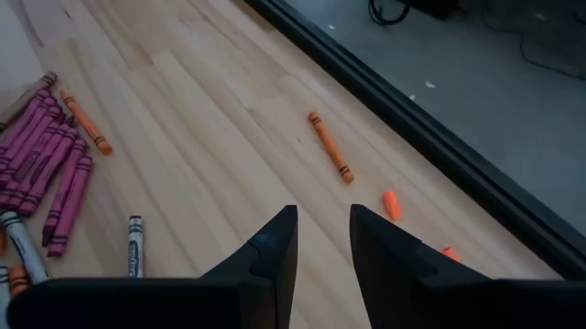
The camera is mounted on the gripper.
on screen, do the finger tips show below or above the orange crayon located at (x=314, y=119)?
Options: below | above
below
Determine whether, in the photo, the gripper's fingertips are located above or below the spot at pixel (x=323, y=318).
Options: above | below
above
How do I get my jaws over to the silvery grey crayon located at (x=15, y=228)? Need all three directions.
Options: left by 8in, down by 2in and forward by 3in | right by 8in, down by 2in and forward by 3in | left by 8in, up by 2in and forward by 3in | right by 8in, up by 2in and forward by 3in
left by 8in, down by 2in and forward by 3in
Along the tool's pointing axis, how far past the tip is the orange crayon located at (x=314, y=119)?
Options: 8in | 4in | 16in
8in
